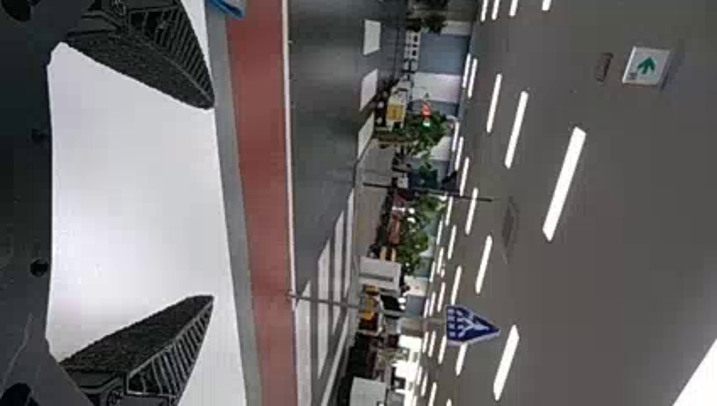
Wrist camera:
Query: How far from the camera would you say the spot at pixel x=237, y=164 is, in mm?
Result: 2353 mm.
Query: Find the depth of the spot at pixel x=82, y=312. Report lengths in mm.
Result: Roughly 322 mm from the viewpoint.
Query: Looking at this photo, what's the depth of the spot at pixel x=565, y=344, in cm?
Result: I'd say 359 cm.
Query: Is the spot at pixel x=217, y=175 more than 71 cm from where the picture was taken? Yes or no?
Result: no
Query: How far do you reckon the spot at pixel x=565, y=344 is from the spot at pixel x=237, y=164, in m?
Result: Just about 3.49 m.
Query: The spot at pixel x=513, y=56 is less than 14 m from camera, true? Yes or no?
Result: yes
